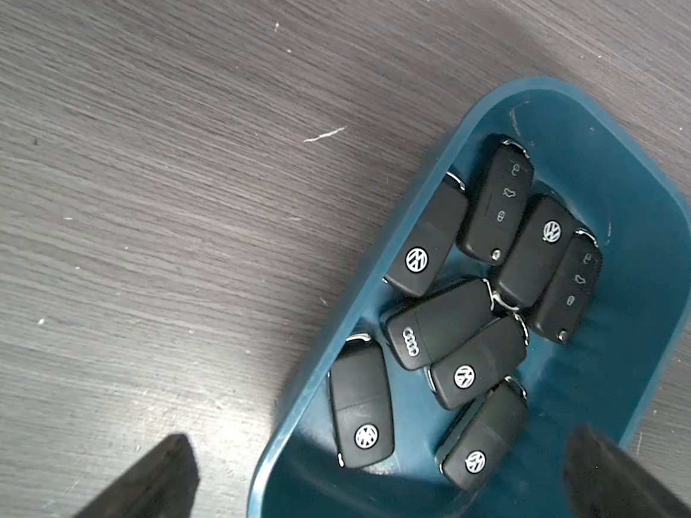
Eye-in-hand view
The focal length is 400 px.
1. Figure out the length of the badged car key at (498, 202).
6.6 centimeters
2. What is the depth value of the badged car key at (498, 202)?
22.6 centimeters
